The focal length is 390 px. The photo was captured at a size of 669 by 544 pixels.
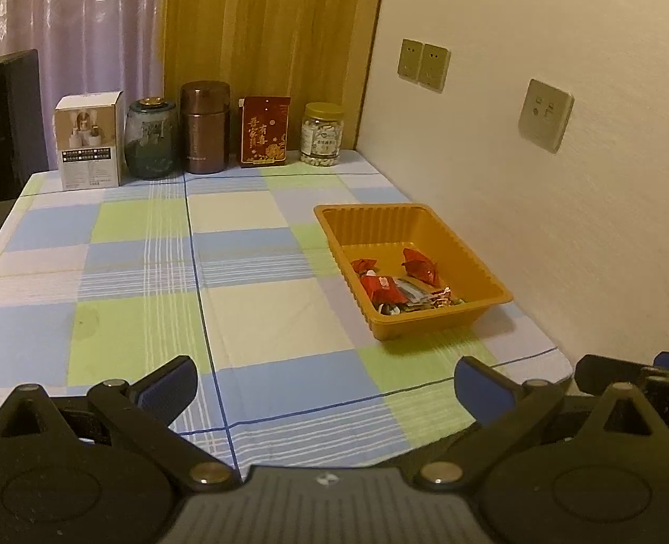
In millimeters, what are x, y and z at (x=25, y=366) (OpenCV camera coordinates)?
(-370, 117, 358)

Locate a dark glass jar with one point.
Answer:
(152, 138)

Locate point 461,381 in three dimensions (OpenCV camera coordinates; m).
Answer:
(0.045, 0.039, 0.132)

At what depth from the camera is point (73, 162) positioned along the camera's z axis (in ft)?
2.166

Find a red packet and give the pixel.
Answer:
(263, 132)

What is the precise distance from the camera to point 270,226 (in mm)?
689

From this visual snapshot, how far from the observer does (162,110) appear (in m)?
0.713

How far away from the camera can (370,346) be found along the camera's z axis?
0.488 meters

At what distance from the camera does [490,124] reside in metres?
0.598

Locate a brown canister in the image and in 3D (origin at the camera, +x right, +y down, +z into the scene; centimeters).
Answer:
(204,127), at (-27.4, -30.6, 77.0)

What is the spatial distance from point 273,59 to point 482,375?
0.901 metres

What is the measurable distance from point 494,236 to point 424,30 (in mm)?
455

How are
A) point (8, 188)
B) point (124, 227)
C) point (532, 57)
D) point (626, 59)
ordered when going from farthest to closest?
point (8, 188)
point (124, 227)
point (532, 57)
point (626, 59)

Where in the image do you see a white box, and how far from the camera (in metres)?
(89, 139), 0.648 metres

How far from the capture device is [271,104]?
798mm

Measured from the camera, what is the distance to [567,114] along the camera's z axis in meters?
0.451

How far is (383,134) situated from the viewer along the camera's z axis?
914mm

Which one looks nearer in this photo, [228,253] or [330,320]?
[330,320]

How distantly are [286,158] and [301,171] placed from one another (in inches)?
3.00

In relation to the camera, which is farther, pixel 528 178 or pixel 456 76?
pixel 456 76

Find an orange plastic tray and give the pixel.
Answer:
(489, 293)

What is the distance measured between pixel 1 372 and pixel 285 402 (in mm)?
355
